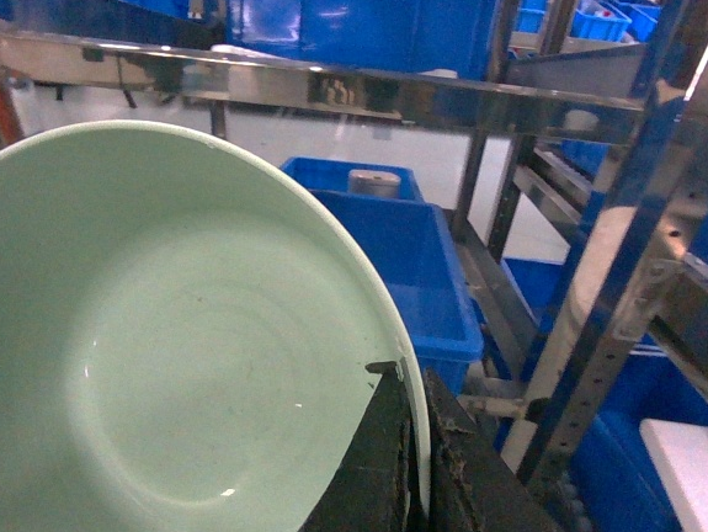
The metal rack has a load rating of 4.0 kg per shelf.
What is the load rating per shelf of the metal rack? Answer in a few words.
4.0 kg per shelf
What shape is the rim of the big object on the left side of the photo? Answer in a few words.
round, like a circle
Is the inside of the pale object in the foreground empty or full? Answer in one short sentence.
The inside of the pale object is empty.
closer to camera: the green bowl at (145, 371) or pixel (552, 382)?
the green bowl at (145, 371)
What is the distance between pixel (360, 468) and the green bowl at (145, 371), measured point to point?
8.7 centimeters
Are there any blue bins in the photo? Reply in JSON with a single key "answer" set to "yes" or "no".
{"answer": "yes"}
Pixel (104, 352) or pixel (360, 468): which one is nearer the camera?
pixel (360, 468)
